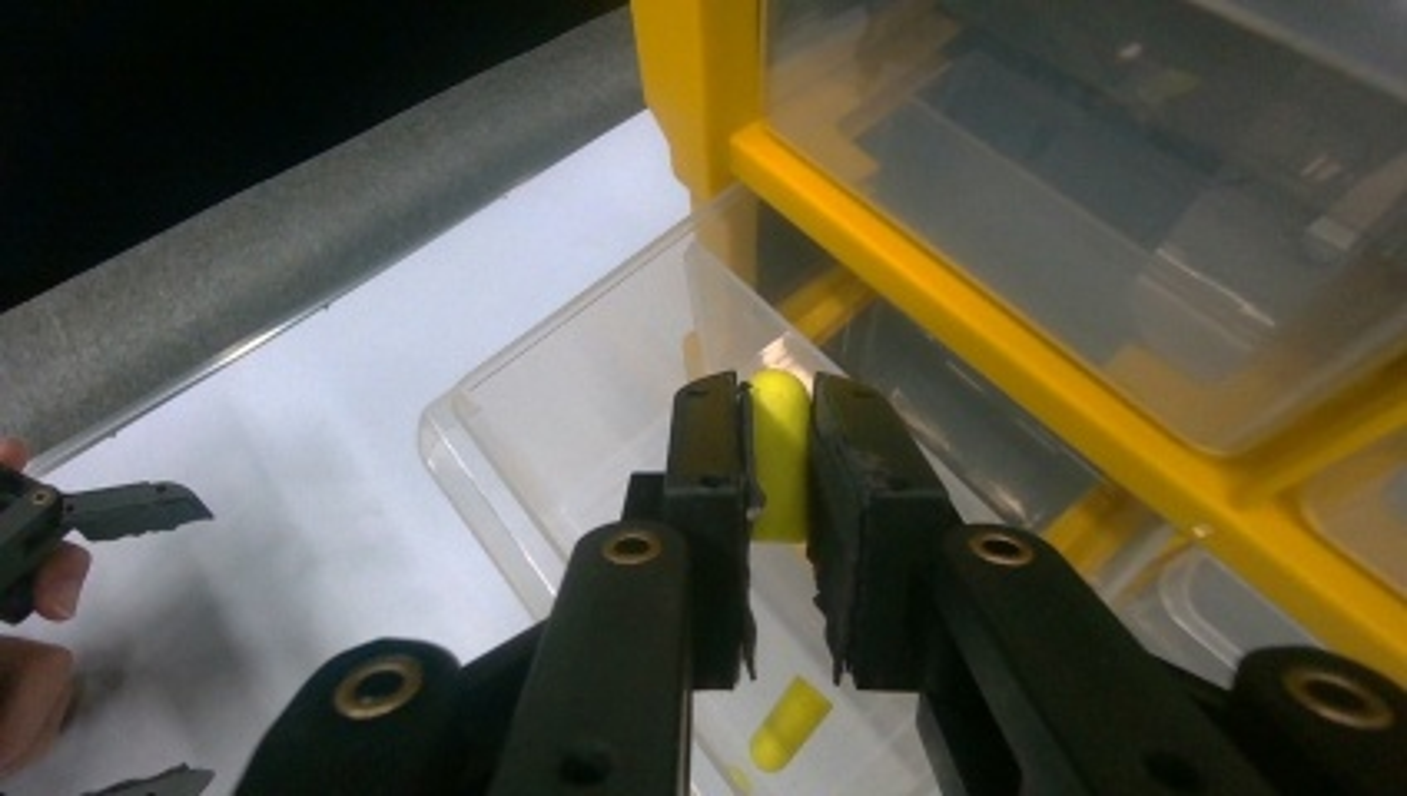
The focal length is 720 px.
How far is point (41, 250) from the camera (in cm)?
103.9
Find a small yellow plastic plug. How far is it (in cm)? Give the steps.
Pixel: (778, 449)
Edge pixels: (778, 369), (778, 542)
Size in the image = 542 − 369 = 173 px
True size ≈ 2.6 cm
Distance = focal length × true size / size in the image = 720 × 2.6 / 173 = 10.8 cm
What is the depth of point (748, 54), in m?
0.146
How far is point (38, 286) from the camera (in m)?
1.077
